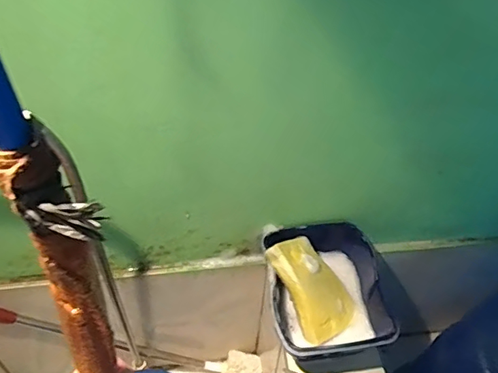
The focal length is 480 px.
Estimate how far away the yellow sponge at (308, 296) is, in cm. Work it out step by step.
Endpoints: (288, 239), (336, 336)
Actual size ≈ 15.5 cm
Apparent size = √((336 - 288)² + (336 - 239)²) = 108 px
Distance from the camera = focal length · actual size / apparent size = 480 · 15.5 / 108 = 68.9 cm
